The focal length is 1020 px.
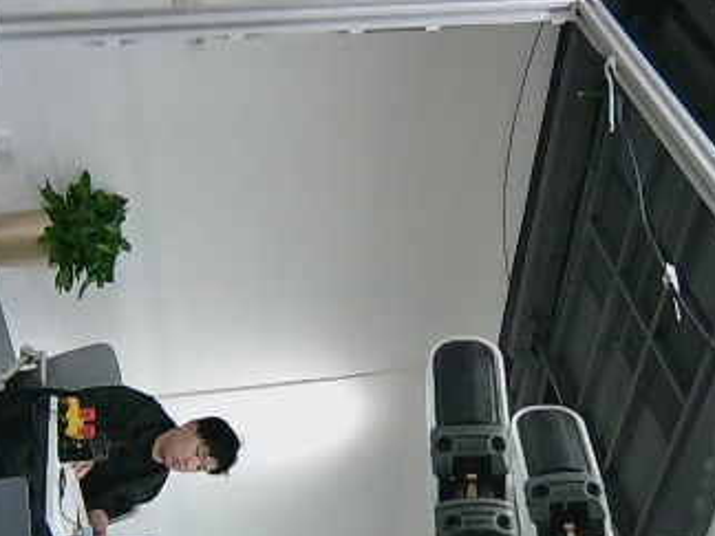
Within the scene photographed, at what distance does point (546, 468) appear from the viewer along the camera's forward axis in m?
0.230

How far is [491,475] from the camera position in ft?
0.673

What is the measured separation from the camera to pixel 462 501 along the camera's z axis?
0.649 ft

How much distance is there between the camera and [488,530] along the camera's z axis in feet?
0.634

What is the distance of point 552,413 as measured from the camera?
254 millimetres
